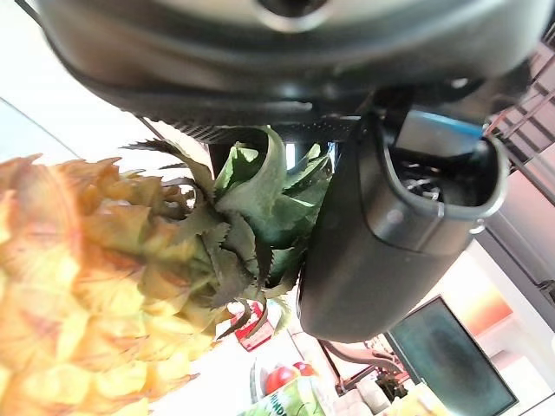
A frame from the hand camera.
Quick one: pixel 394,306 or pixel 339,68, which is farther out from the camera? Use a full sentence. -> Between pixel 339,68 and pixel 394,306, the greater distance from the camera belongs to pixel 394,306.
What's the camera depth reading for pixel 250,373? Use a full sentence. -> Along the camera's viewing axis, pixel 250,373 is 0.409 meters out.
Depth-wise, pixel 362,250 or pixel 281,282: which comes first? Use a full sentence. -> Of the two, pixel 362,250 and pixel 281,282, the one nearest the camera is pixel 362,250.
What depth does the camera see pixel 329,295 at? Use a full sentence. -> The distance between the lens and pixel 329,295 is 0.072 meters.
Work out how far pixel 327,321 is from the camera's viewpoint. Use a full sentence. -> Along the camera's viewing axis, pixel 327,321 is 0.080 meters out.
